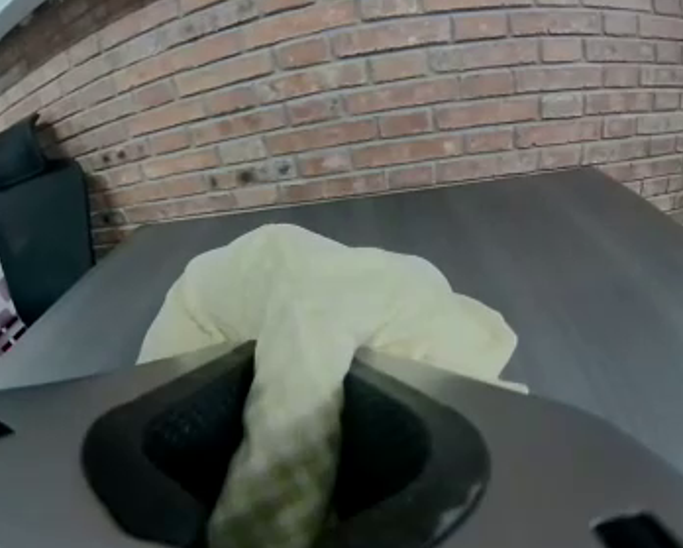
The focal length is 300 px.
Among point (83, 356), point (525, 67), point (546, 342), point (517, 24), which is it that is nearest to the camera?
point (546, 342)

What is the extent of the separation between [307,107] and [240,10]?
0.781ft

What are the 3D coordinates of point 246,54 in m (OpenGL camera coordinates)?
(-0.177, 0.423, -0.453)

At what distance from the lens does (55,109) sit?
19.51 inches

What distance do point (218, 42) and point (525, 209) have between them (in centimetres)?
67.1

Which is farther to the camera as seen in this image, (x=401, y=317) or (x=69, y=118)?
(x=69, y=118)

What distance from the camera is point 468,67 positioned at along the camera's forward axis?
47.0 cm

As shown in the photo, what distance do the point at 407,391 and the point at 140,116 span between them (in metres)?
0.761

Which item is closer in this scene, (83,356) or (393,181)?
(83,356)

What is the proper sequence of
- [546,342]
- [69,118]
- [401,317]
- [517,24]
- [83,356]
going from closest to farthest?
[401,317] < [546,342] < [83,356] < [517,24] < [69,118]

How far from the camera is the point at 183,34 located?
41.7 centimetres

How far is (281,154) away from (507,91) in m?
0.488

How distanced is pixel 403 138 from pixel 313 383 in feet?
1.873

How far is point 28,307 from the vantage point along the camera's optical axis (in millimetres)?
673

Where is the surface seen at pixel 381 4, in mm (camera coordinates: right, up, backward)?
(94, 473, -401)

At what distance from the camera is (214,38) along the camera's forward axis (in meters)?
0.429

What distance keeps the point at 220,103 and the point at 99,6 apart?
1.308 feet

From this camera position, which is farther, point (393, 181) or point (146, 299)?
point (393, 181)

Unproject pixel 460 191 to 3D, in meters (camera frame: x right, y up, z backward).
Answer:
(0.249, 0.160, -0.590)

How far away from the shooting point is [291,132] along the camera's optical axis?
0.556 m

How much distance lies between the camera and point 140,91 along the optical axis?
488mm

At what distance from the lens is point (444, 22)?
419 mm

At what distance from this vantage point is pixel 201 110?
0.524 m
